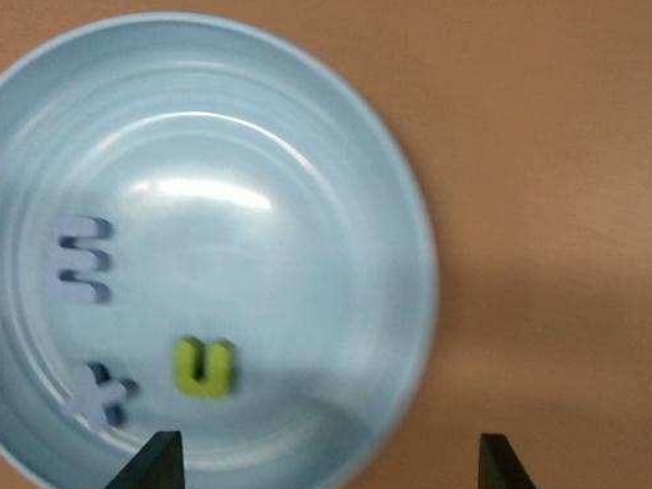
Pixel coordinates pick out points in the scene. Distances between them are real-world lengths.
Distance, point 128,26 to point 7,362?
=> 14.7 centimeters
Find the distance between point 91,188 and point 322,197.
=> 9.9 centimeters
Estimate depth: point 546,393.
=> 20.3 centimeters
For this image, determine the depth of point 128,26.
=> 19.2 centimeters
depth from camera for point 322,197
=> 20.7 centimeters
